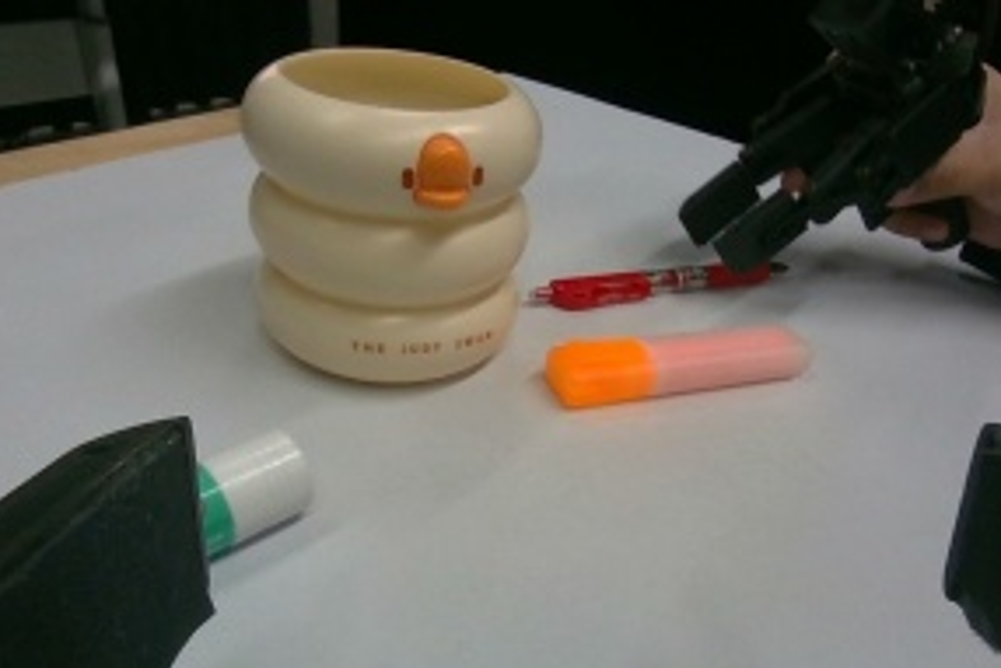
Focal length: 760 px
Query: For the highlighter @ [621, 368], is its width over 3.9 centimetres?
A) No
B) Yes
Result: A
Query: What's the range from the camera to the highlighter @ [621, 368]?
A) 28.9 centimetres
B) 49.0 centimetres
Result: A
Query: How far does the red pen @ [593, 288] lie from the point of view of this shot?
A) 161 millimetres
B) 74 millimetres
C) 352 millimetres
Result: C
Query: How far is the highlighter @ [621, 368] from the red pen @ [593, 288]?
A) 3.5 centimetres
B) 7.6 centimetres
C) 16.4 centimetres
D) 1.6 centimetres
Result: B
